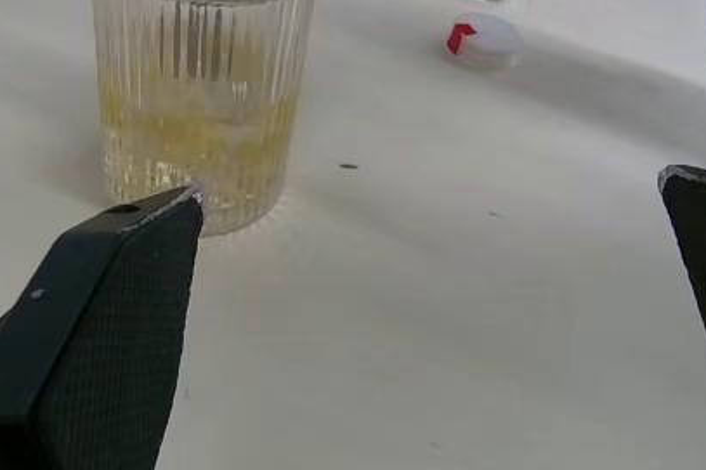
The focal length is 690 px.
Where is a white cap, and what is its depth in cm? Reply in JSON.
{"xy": [484, 42], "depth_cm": 37.4}
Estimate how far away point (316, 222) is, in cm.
26.3
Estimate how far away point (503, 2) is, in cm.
43.7
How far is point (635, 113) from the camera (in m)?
0.36
